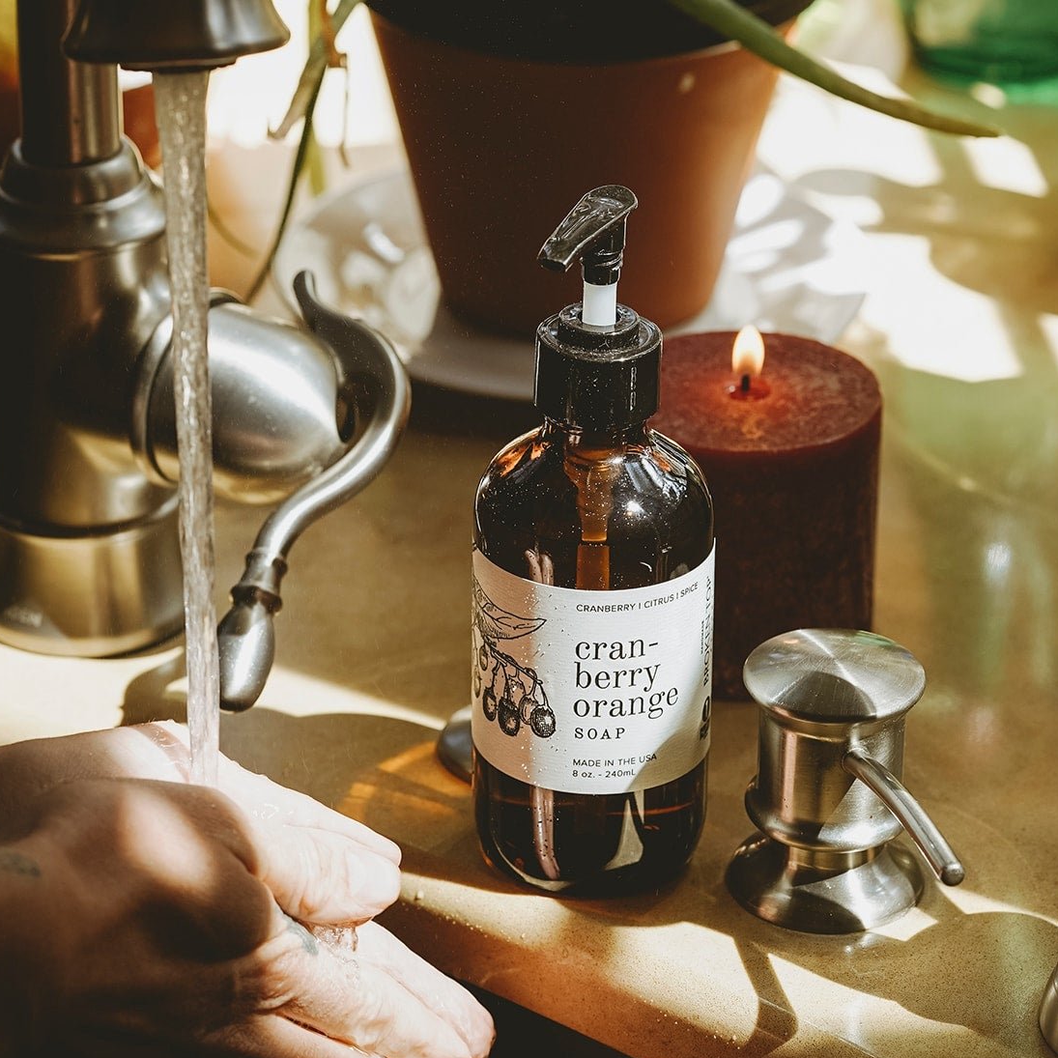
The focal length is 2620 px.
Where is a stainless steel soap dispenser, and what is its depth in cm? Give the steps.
Pixel: (833, 785)
Endpoints: (830, 628), (835, 932)
Span in pixels = √((835 − 830)² + (932 − 628)²) = 304 px
True span ≈ 7.6 cm
Depth = focal length × true span ÷ span in pixels = 2620 × 7.6 ÷ 304 = 65.5 cm
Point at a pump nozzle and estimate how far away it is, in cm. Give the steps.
Pixel: (594, 247)
Endpoints: (587, 326), (601, 185)
Span in pixels = √((601 − 587)² + (326 − 185)²) = 142 px
True span ≈ 3.4 cm
Depth = focal length × true span ÷ span in pixels = 2620 × 3.4 ÷ 142 = 62.7 cm
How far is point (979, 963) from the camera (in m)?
0.66
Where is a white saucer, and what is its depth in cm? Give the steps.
Pixel: (466, 358)
Endpoints: (277, 285), (861, 274)
Span in pixels = √((861 − 277)² + (285 − 274)²) = 584 px
True span ≈ 20.0 cm
Depth = focal length × true span ÷ span in pixels = 2620 × 20.0 ÷ 584 = 89.7 cm
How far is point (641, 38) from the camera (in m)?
0.75
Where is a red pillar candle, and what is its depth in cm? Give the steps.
Pixel: (777, 484)
Endpoints: (744, 699), (755, 331)
Span in pixels = √((755 − 744)² + (699 − 331)²) = 368 px
True span ≈ 10.2 cm
Depth = focal length × true span ÷ span in pixels = 2620 × 10.2 ÷ 368 = 72.6 cm
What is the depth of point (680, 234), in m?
0.82
